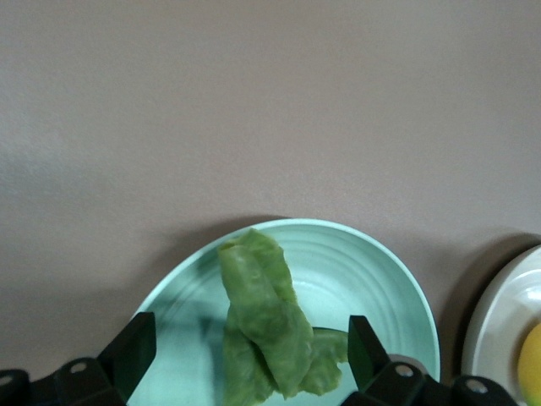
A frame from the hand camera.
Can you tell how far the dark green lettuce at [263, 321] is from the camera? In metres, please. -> 0.164
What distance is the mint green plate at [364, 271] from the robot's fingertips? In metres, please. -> 0.083
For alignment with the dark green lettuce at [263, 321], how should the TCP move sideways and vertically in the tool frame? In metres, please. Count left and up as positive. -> -0.005, 0.004
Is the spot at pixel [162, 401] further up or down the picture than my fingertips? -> down
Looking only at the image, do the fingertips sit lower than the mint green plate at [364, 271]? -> yes
